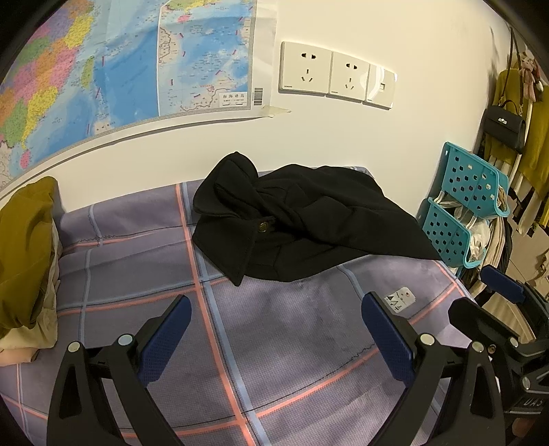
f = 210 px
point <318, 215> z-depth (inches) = 6
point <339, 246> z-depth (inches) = 6
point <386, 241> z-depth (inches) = 6
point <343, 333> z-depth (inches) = 4
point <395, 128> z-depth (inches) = 9
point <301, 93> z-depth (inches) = 6
